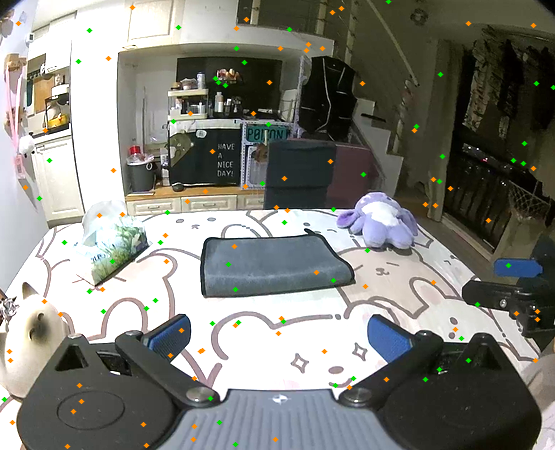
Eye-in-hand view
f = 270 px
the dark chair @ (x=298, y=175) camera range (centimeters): 142
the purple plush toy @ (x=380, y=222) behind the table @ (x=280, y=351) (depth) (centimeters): 29
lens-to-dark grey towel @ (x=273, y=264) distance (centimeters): 54
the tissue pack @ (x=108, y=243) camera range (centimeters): 46
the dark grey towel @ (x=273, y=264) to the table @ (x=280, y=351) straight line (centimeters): 20
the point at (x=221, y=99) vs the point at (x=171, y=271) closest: point at (x=171, y=271)
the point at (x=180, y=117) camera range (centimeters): 196
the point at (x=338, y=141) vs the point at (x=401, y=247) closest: point at (x=401, y=247)
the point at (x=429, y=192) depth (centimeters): 281
